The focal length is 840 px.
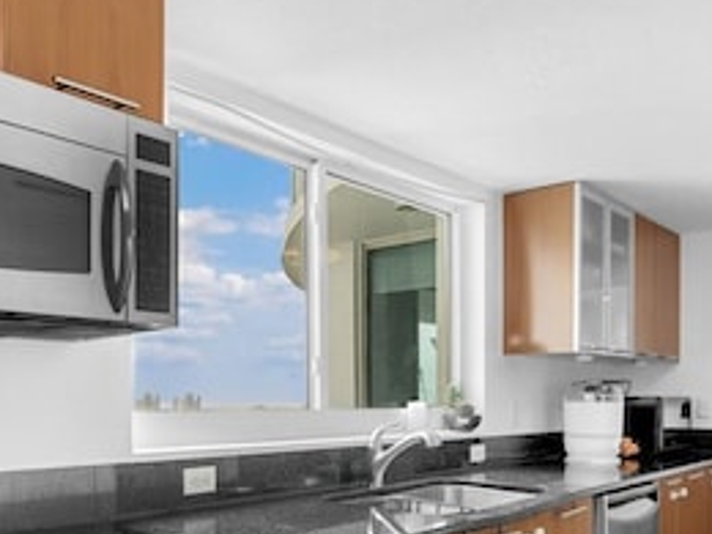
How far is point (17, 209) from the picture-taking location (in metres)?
1.49

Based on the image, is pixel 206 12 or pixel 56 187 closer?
pixel 56 187

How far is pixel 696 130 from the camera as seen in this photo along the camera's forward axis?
125 inches

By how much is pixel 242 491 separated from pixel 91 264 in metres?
1.08

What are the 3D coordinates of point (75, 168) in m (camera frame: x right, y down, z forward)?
(-0.54, -0.18, 1.58)

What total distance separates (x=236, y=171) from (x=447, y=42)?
0.85 m

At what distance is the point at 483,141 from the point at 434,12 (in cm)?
110

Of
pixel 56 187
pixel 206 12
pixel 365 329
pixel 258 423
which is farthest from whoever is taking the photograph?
pixel 365 329

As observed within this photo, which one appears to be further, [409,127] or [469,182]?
[469,182]

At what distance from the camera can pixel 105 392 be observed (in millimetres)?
2041

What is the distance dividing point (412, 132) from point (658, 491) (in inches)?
69.9

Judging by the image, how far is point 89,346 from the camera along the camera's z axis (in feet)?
6.58

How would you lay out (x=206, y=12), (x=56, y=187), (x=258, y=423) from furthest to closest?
(x=258, y=423) > (x=206, y=12) > (x=56, y=187)

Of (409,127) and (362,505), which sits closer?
(362,505)

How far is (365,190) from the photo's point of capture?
11.2 feet

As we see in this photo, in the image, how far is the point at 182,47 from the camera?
2.39m

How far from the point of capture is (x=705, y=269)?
5.15m

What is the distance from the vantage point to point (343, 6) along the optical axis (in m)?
2.16

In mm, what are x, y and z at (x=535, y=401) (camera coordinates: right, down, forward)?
(863, 676, 4173)

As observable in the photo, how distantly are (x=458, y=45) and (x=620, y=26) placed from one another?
0.40 m

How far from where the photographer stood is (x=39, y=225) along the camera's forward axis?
1.52 m

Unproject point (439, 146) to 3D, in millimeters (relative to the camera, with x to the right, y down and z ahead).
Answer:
(297, -434, 3308)

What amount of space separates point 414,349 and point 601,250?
3.38ft
